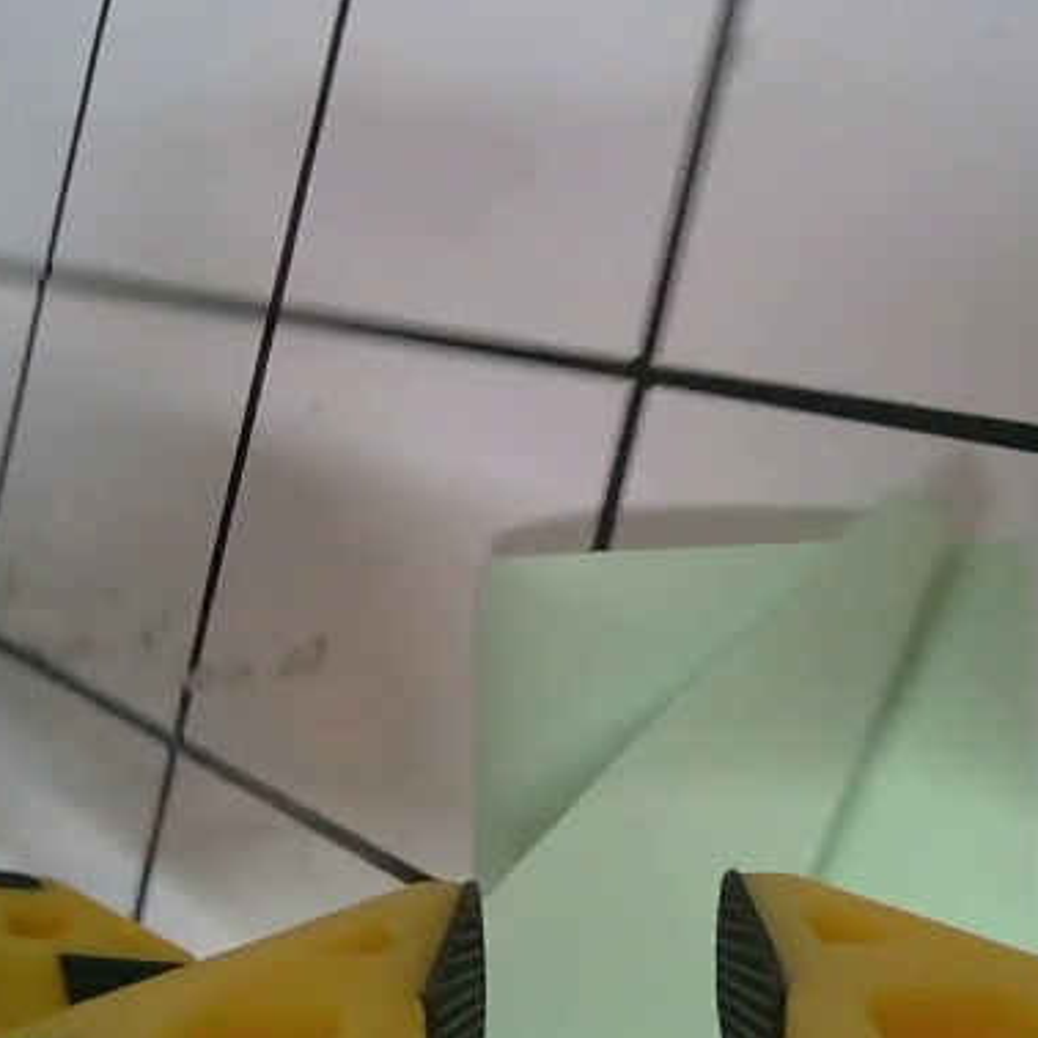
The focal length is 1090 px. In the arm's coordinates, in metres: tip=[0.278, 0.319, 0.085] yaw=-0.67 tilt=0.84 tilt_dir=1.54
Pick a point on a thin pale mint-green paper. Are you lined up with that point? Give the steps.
Thin pale mint-green paper: pixel (740, 770)
Where the gripper would land if lowered straight down: (895, 845)
Offset right in the image ≈ -0.022 m
Offset up in the image ≈ 0.010 m
Image right, in the arm's axes = (cos(yaw), sin(yaw)) = (cos(-0.67), sin(-0.67)) = (0.784, -0.621)
Image up, in the arm's axes = (-sin(yaw), cos(yaw)) = (0.621, 0.784)
Move = offset right × image right + offset up × image up = -0.022 × (0.784, -0.621) + 0.010 × (0.621, 0.784) = (-0.011, 0.022) m
Goal = tip + move = (0.278, 0.319) + (-0.011, 0.022) = (0.267, 0.341) m
Distance to move = √((-0.011)² + 0.022²) = 0.025 m
Lined up (within 0.02 m)? 0.025 ≥ 0.02, so no
